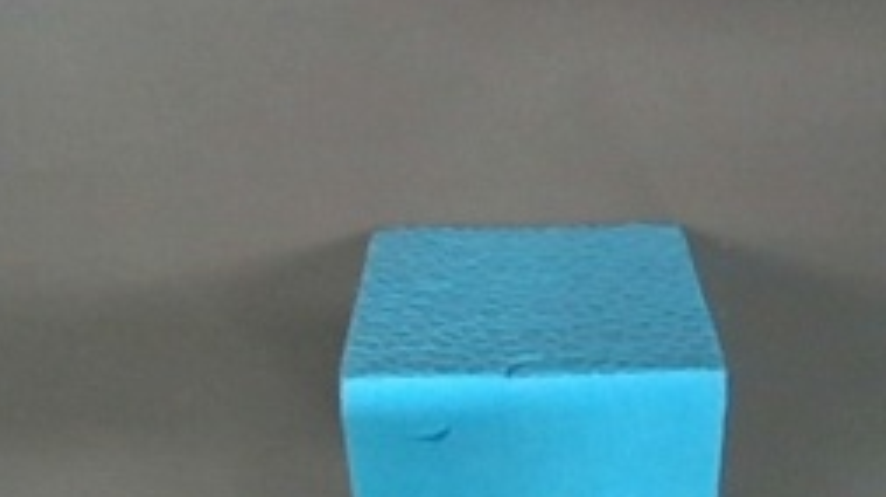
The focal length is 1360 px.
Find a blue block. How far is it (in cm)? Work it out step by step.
Position in the image: (530, 372)
Opposite edges: (353, 468), (721, 462)
Size in the image = √((721 - 353)² + (468 - 462)²) = 368 px
Physical size ≈ 5.7 cm
Distance from the camera = focal length × physical size / size in the image = 1360 × 5.7 / 368 = 21.1 cm
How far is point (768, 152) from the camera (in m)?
0.257
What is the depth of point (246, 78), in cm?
25.0
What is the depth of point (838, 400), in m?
0.275
